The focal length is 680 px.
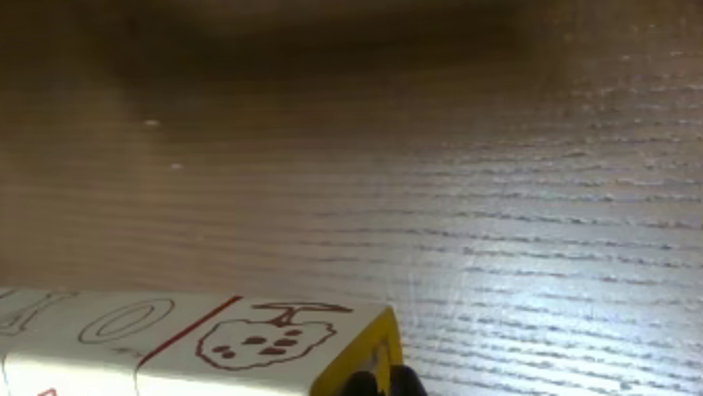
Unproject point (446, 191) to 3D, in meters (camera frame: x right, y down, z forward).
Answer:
(0.027, -0.002, 0.188)

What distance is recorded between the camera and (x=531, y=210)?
7.00 inches

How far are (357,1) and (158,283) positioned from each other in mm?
129

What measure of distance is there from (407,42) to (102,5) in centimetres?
11.5

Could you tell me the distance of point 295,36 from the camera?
0.199 m

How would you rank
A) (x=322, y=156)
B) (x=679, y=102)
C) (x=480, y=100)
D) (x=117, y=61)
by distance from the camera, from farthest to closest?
(x=117, y=61), (x=322, y=156), (x=480, y=100), (x=679, y=102)

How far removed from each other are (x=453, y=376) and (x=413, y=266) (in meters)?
0.035

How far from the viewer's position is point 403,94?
0.614ft

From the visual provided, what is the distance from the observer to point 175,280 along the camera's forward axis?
246mm

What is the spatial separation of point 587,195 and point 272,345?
99mm

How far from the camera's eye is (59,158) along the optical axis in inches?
10.23

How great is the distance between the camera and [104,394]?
0.110 m

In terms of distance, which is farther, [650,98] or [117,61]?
[117,61]

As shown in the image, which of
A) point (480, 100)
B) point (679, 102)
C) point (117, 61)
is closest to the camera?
point (679, 102)

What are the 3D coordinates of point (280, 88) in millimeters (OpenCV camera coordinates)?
(-21, -34, 206)

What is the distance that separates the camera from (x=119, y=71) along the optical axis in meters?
0.235

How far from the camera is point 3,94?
0.268m

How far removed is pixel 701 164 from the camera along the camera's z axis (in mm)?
156

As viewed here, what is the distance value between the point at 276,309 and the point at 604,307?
9.8 cm

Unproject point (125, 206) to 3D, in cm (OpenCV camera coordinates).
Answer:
(-8.3, 0.3, 24.9)

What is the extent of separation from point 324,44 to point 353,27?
0.035ft

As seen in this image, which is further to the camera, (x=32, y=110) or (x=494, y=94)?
(x=32, y=110)

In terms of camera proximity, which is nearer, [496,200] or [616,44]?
[616,44]
